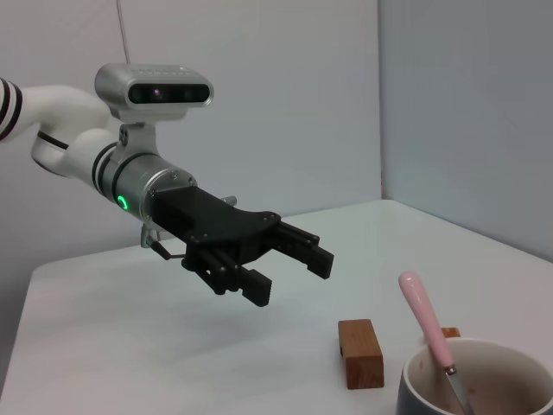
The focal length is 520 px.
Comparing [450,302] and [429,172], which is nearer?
[450,302]

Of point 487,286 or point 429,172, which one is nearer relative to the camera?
point 487,286

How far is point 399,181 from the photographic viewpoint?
874 mm

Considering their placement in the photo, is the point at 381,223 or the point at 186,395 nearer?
the point at 186,395

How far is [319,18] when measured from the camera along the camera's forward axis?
2.643 ft

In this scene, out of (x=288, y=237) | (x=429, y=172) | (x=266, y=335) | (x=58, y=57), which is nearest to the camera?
(x=288, y=237)

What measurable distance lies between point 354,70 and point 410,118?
0.12 m

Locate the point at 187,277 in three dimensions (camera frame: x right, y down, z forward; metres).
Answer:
(-0.119, 0.086, 0.657)

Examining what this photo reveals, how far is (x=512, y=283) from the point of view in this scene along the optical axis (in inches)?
22.48

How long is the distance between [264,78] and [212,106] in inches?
3.65

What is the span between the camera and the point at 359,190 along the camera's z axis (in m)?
0.91

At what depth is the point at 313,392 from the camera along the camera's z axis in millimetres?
416

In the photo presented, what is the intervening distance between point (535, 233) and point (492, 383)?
0.37m

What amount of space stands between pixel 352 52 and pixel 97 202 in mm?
455

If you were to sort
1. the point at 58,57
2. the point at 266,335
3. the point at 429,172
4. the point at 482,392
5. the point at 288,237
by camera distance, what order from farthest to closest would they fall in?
the point at 429,172
the point at 58,57
the point at 266,335
the point at 288,237
the point at 482,392

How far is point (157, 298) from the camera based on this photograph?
60.2 centimetres

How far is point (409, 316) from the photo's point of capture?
0.52 m

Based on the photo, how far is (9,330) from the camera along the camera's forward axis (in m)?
0.76

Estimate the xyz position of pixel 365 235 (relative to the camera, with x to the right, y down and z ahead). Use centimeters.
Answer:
(11.9, 3.9, 75.1)

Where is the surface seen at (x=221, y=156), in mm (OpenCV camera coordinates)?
(-94, -81, 807)

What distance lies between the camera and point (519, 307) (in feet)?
1.70

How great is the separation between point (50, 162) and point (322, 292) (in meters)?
0.31

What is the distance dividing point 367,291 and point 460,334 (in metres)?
0.14
